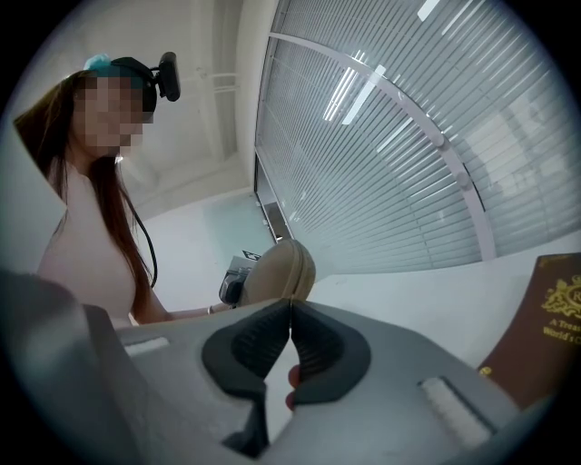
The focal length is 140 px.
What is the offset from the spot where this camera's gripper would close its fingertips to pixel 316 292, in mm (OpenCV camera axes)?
(129, 241, 511)

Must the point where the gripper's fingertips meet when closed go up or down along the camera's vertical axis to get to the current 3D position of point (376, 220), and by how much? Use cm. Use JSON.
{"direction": "up", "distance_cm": 9.5}

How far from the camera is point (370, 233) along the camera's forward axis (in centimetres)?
49.0

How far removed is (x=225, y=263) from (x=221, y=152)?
2.13m

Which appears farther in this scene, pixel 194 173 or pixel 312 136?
pixel 194 173

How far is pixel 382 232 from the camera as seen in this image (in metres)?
0.44

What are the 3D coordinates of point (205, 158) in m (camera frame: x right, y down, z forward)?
(-1.735, -1.493, 2.328)

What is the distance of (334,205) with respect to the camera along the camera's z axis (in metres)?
0.64

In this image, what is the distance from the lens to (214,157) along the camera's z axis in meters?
2.35

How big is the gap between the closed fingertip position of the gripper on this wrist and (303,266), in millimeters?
36

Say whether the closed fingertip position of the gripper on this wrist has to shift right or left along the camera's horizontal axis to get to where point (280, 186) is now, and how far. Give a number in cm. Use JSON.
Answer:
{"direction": "left", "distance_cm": 9.0}

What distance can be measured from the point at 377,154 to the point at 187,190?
2830mm

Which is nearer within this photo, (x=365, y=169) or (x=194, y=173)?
(x=365, y=169)

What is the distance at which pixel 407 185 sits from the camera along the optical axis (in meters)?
0.31

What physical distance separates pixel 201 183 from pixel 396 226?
2.84 meters

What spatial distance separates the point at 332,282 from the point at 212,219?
2074 millimetres

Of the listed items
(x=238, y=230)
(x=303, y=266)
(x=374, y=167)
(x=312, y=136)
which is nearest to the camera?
(x=303, y=266)

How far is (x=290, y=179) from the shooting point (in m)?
0.97

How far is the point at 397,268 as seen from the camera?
410 millimetres

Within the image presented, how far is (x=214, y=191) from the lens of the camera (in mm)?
2210

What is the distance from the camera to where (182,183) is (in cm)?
211.1

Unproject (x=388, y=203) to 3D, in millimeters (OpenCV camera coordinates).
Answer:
(319, -91, 385)

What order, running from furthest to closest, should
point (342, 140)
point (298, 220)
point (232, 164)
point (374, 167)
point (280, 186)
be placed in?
point (232, 164)
point (280, 186)
point (298, 220)
point (342, 140)
point (374, 167)

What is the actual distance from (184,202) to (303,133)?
2.38m

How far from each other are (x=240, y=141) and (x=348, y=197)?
250.6 centimetres

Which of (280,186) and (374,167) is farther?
(280,186)

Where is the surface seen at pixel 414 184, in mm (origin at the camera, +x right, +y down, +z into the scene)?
(342, -130, 292)
